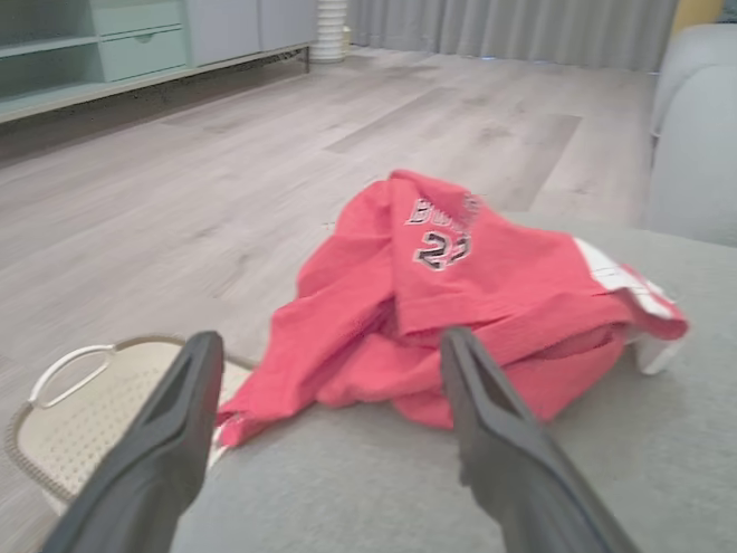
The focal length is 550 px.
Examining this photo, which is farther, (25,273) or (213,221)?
(213,221)

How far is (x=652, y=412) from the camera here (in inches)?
10.86

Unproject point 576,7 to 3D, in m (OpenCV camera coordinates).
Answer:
(1.219, -1.583, 3.332)

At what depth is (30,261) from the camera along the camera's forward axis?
1127 millimetres

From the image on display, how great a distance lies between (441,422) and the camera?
0.259 meters

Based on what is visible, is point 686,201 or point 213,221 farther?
point 213,221

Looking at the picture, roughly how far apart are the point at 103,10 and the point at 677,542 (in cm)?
212.2

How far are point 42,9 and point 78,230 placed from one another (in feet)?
3.495

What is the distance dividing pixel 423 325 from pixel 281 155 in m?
1.588

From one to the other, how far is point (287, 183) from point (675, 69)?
50.54 inches

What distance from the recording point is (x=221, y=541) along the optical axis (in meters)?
0.233

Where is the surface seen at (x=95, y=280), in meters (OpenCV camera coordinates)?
(-0.552, 0.008, 1.063)

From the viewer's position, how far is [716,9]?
7.684 ft

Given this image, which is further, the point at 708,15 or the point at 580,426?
the point at 708,15

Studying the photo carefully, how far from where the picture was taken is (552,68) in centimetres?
335.7

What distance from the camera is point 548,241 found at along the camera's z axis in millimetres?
291

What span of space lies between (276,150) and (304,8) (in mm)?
1404

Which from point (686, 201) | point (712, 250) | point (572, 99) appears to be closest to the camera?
point (712, 250)

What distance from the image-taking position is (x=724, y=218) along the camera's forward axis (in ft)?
2.102

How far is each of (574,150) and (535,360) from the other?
185.0 centimetres

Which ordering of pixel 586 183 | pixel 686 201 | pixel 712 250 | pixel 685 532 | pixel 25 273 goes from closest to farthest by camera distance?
pixel 685 532 < pixel 712 250 < pixel 686 201 < pixel 25 273 < pixel 586 183

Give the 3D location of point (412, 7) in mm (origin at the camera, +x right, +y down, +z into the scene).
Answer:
(285, -1780, 3693)

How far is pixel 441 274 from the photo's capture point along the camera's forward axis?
0.950ft
